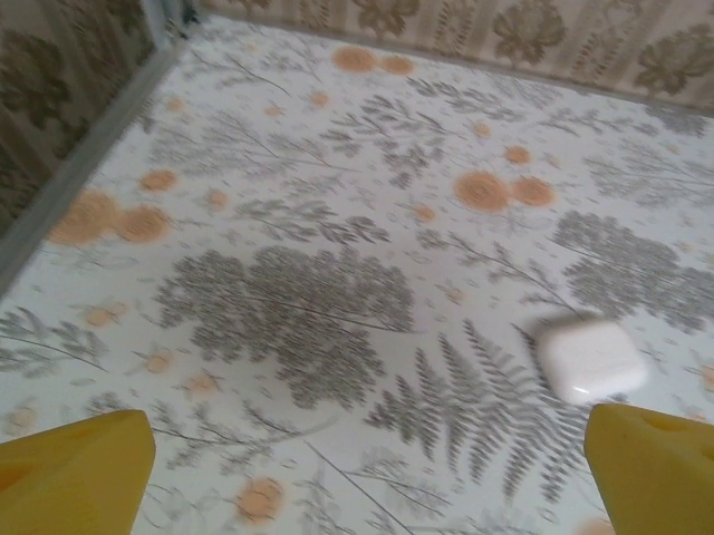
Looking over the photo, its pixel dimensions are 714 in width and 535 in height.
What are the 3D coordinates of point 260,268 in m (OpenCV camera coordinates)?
(-0.064, 0.000, 0.279)

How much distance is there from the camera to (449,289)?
28.3 cm

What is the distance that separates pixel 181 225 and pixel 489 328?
212mm

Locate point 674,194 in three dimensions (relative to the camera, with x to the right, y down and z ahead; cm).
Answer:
(25.3, -6.0, 34.7)

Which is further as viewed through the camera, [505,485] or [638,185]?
[638,185]

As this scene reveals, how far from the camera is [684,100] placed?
1.432 feet

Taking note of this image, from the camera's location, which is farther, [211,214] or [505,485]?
[211,214]

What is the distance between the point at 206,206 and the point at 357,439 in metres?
0.184

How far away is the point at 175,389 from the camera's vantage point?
235mm

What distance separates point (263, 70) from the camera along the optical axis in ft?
1.259

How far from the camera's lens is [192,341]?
0.250 metres

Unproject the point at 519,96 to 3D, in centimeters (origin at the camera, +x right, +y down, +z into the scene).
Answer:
(14.5, -15.8, 39.6)

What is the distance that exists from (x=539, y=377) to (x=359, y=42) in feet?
1.141

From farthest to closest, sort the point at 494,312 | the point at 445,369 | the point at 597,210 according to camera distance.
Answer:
the point at 597,210 > the point at 494,312 > the point at 445,369

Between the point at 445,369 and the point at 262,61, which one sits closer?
the point at 445,369

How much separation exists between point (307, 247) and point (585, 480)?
20.9 cm

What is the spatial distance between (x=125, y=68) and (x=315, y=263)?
312 mm

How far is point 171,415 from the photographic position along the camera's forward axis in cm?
22.8

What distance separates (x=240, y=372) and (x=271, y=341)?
25 mm

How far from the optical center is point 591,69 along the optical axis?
1.415ft

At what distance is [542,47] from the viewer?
42.5cm

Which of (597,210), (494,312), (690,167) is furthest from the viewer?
(690,167)

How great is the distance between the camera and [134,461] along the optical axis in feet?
0.290
